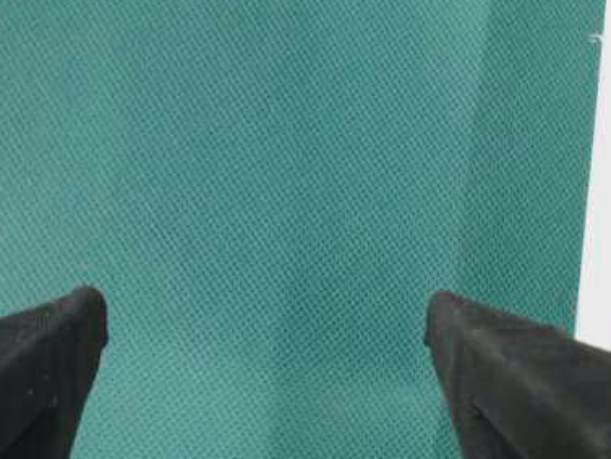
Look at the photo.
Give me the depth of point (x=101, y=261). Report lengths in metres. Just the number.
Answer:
0.232
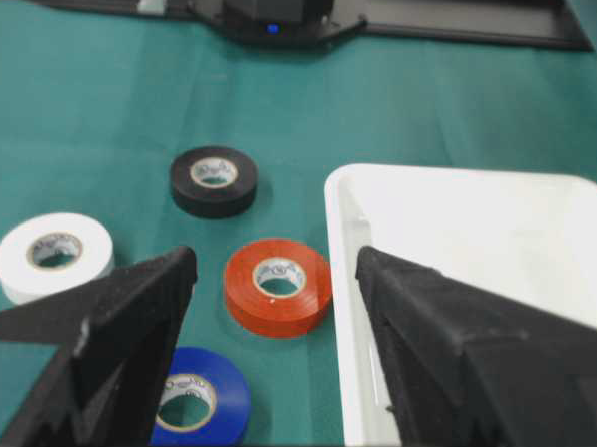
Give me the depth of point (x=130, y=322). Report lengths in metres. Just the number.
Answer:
0.108
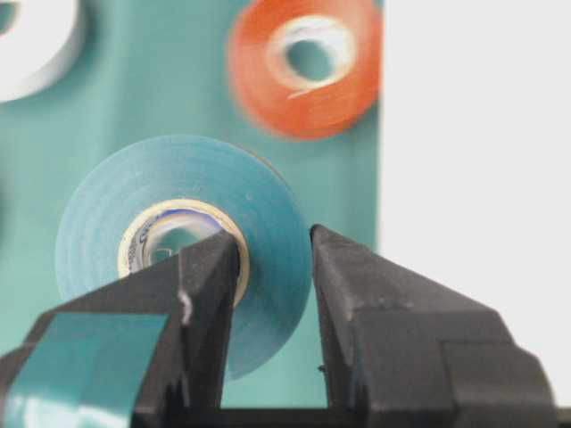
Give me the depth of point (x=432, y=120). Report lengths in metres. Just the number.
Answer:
0.287
